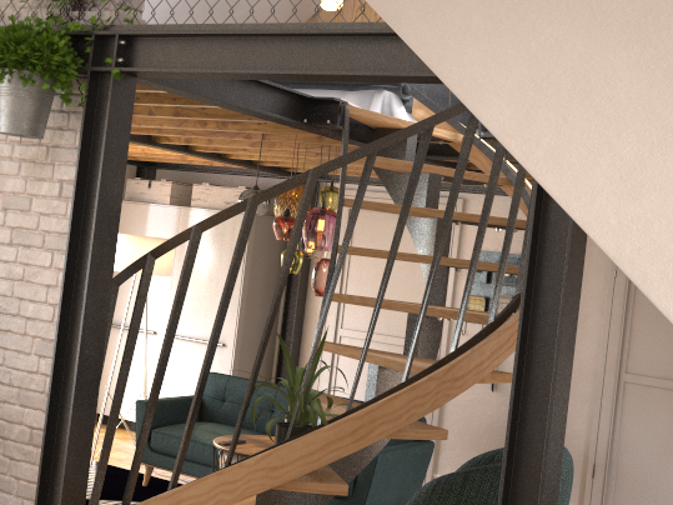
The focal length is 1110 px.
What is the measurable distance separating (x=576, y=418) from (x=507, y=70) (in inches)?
278

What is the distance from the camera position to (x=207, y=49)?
409 centimetres

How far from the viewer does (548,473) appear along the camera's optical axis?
3254 millimetres

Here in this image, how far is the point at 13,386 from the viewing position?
15.0 ft

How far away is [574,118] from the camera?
1.38 meters

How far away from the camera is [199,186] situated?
9.54 meters

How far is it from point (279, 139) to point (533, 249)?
3.49m

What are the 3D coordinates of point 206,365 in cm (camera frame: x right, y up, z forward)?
(-50, -44, 430)

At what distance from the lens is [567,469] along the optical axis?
5144mm

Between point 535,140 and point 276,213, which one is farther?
point 276,213

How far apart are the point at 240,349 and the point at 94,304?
499 cm

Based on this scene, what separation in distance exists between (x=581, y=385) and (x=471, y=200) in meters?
1.68

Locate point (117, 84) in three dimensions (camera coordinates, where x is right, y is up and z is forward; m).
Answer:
(-0.84, 0.65, 4.28)

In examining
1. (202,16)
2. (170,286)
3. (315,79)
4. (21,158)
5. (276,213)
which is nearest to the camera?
(315,79)

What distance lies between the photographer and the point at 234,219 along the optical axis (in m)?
9.26

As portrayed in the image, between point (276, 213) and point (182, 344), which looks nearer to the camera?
point (276, 213)

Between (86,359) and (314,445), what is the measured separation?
3.07ft

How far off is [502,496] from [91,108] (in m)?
2.21

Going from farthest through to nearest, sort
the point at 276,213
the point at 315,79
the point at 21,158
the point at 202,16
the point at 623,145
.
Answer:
the point at 202,16, the point at 276,213, the point at 21,158, the point at 315,79, the point at 623,145

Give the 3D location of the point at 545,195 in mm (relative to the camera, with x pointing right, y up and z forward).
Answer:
(635, 173, 3344)

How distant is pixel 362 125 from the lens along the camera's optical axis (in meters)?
5.92

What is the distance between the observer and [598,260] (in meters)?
8.15

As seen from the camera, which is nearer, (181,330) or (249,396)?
(249,396)
